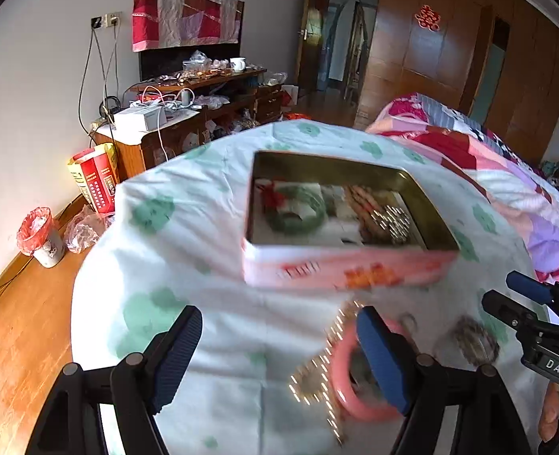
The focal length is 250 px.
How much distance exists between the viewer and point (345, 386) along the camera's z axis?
122 mm

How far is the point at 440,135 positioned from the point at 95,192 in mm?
1488

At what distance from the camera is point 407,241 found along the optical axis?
9.56 inches

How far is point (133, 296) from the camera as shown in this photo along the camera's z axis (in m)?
0.149

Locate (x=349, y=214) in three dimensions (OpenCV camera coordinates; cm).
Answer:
(7.8, -1.5, 26.8)

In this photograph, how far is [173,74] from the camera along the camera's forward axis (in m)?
1.107

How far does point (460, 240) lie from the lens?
0.259m

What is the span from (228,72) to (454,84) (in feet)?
8.254

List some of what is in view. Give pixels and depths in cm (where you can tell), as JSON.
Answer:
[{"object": "pink bangle", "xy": [345, 384]}, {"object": "glittery chain", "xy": [315, 372]}, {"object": "white green-flowered cloth", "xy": [204, 352], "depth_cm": 13.6}]

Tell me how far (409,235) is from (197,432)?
0.271 meters

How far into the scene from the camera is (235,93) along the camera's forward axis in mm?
1482

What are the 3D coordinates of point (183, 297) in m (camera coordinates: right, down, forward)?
(-0.069, 0.049, 0.160)

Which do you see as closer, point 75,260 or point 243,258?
point 243,258

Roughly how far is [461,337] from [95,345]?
306 millimetres

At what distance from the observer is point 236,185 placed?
0.924ft

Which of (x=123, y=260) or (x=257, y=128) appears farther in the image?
(x=257, y=128)

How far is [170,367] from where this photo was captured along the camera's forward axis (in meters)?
0.070

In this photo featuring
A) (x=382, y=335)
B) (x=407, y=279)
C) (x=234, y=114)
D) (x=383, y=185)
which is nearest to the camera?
(x=382, y=335)
